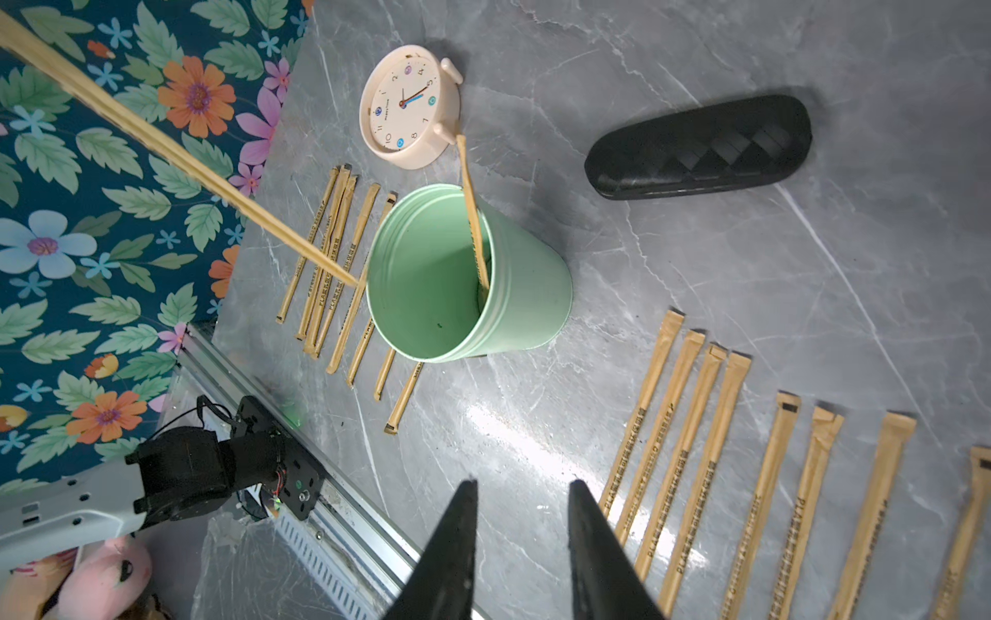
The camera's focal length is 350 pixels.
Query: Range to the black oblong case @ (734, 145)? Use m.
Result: It's 0.26 m away.
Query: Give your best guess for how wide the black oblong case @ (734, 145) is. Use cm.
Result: The black oblong case @ (734, 145): about 6 cm.
